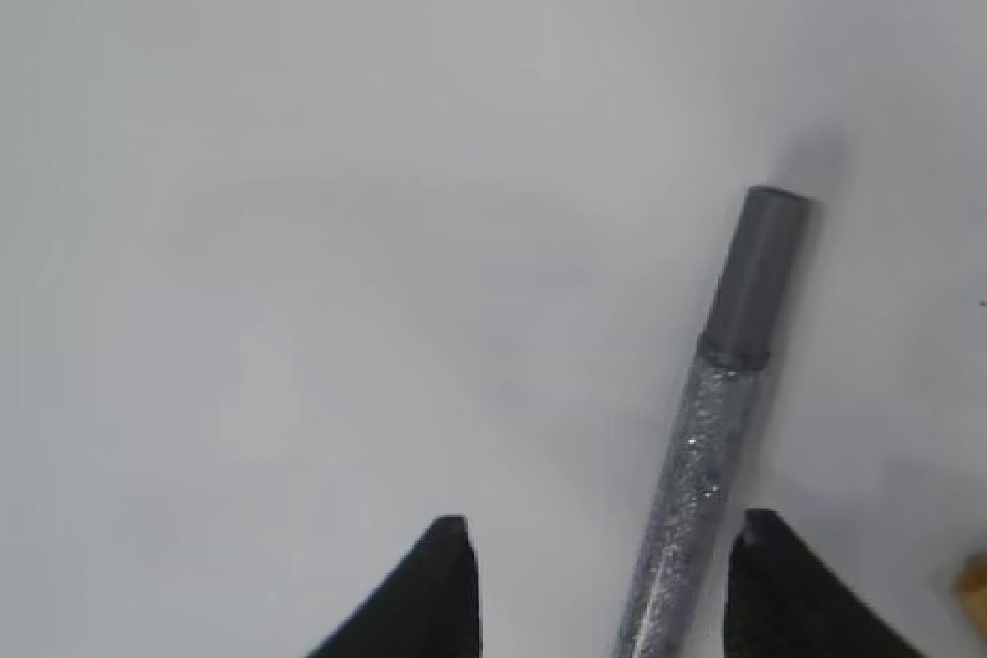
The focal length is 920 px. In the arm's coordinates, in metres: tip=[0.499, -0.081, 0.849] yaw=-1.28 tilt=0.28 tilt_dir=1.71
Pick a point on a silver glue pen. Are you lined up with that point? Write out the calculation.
Silver glue pen: at (728, 367)
Where the gripper would land: (677, 363)
Gap right in the picture ≈ 0.011 m
Gap up in the picture ≈ 0.004 m
Picture right, in the arm's axes = (cos(yaw), sin(yaw)) = (cos(-1.28), sin(-1.28)) = (0.287, -0.958)
Picture up, in the arm's axes = (-sin(yaw), cos(yaw)) = (0.958, 0.287)
Move = gap right · picture right + gap up · picture up = 0.011 · (0.287, -0.958) + 0.004 · (0.958, 0.287) = (0.007, -0.009) m
Goal = tip + move = (0.499, -0.081) + (0.007, -0.009) = (0.506, -0.090) m
Length of the move = √(0.007² + (-0.009)²) = 0.011 m
Lined up (within 0.02 m)? 0.011 < 0.02, so yes
